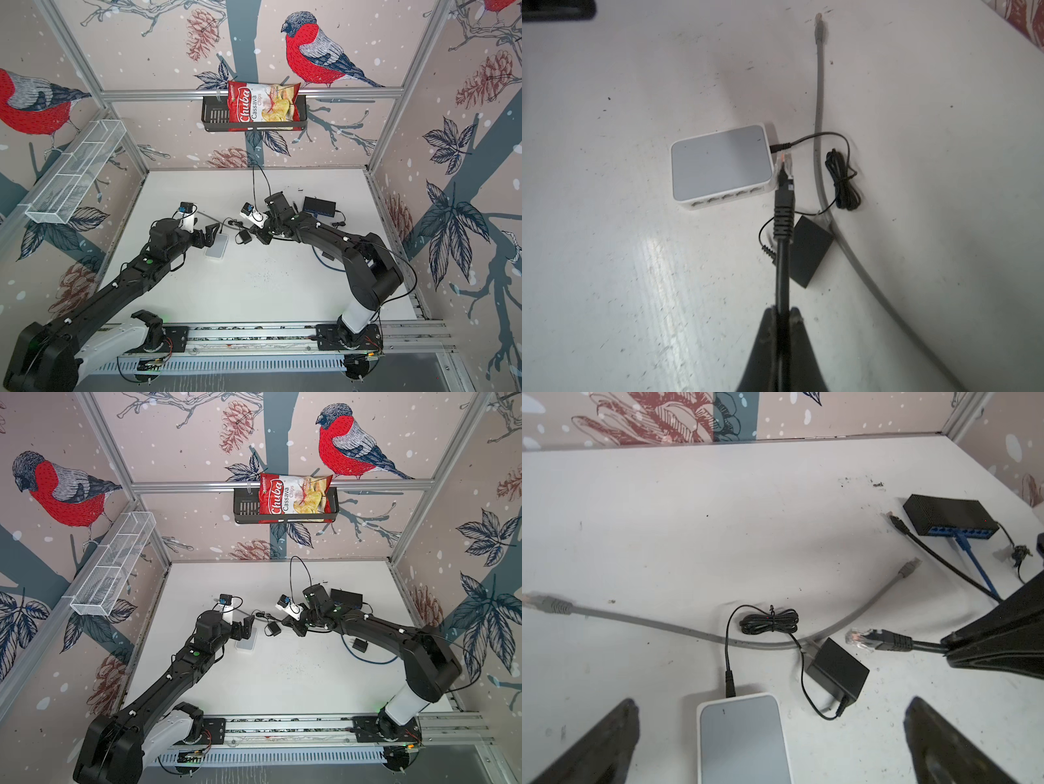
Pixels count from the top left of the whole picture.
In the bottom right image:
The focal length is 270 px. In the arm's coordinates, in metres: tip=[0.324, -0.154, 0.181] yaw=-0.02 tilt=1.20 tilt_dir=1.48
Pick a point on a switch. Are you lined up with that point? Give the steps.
Switch: pixel (744, 750)
Going straight down, the gripper lands at: (730, 766)
Error right in the image ≈ 0.010 m
Error up in the image ≈ 0.010 m
Image right, in the arm's axes = (cos(yaw), sin(yaw)) = (cos(-0.02), sin(-0.02)) = (1.000, -0.020)
Image up, in the arm's axes = (-sin(yaw), cos(yaw)) = (0.020, 1.000)
Move = error right × image right + error up × image up = 0.010 × (1.000, -0.020) + 0.010 × (0.020, 1.000) = (0.010, 0.010) m
Goal = tip + move = (0.324, -0.154) + (0.010, 0.010) = (0.334, -0.144) m
Distance to move = √(0.010² + 0.010²) = 0.014 m
Lined up (within 0.02 m)? 0.014 < 0.02, so yes
